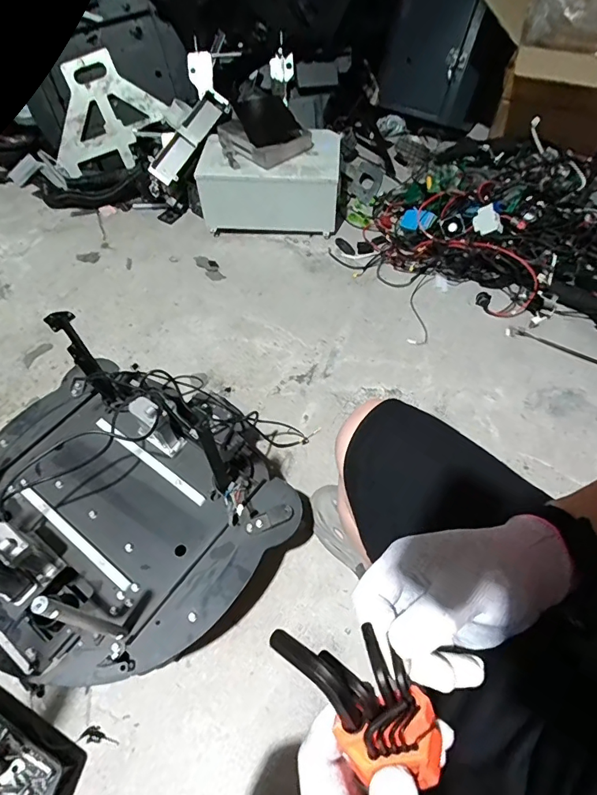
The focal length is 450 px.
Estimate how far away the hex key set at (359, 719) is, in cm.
23.5
